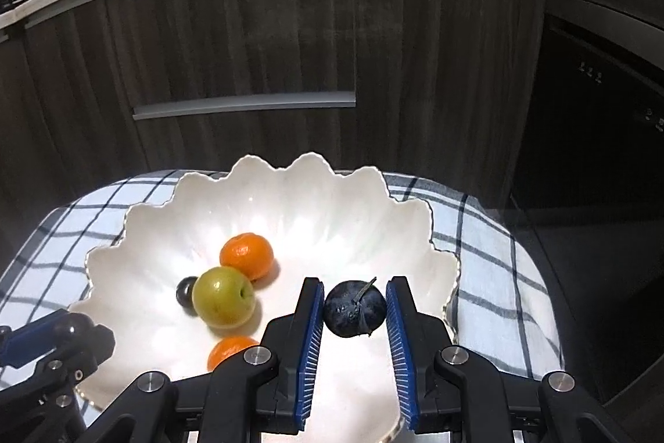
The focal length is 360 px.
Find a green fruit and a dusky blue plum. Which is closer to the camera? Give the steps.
Green fruit: pixel (223, 295), depth ~ 23.3 cm
Dusky blue plum: pixel (354, 307), depth ~ 11.6 cm
Depths: 11.6 < 23.3
Closer to the camera: dusky blue plum
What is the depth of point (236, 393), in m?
0.060
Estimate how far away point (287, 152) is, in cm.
87.1
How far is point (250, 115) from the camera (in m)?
0.808
